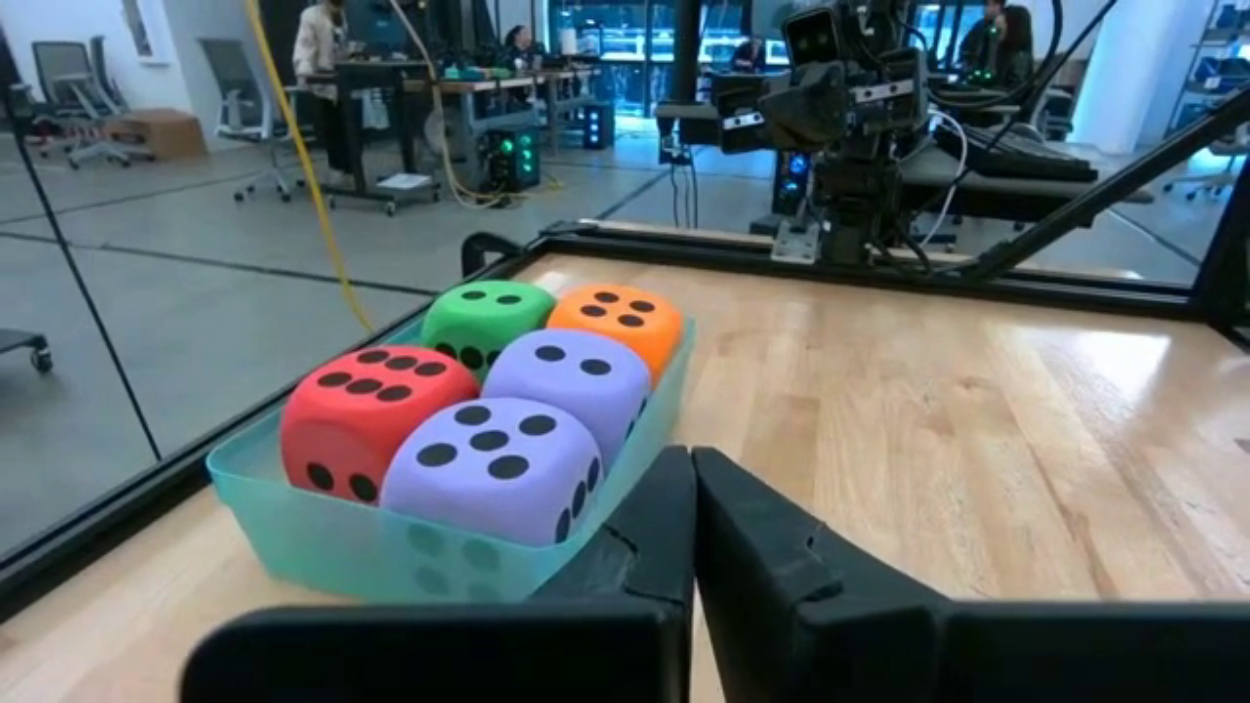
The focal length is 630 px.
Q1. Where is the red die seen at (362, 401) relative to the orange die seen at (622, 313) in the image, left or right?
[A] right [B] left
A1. B

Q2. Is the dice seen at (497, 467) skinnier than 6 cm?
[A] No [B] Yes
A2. A

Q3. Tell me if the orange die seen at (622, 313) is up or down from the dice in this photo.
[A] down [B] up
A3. B

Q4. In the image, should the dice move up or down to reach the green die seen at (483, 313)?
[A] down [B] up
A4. B

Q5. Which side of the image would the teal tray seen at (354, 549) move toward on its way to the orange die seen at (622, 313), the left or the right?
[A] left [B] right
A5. B

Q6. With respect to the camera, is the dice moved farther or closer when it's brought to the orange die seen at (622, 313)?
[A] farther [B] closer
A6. A

